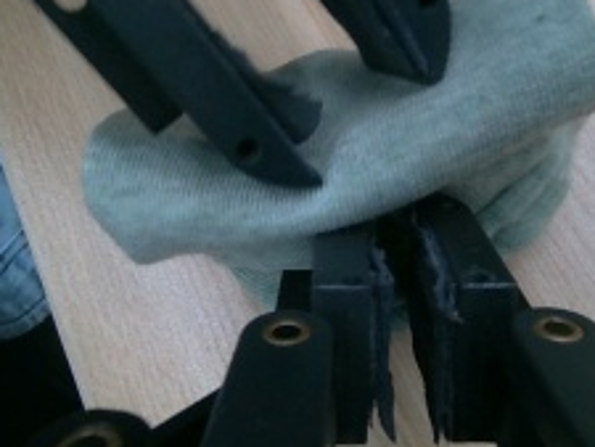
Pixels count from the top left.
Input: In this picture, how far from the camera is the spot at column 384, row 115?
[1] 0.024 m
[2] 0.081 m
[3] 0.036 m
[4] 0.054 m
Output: 2
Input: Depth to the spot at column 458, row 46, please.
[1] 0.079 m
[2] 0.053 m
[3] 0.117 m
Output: 1
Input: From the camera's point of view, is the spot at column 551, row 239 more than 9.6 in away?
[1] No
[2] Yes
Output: 1
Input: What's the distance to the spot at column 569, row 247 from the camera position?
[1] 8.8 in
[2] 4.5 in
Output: 2
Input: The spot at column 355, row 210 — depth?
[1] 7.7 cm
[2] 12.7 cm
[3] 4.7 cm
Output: 1
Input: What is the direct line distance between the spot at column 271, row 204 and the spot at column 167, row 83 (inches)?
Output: 0.8 in
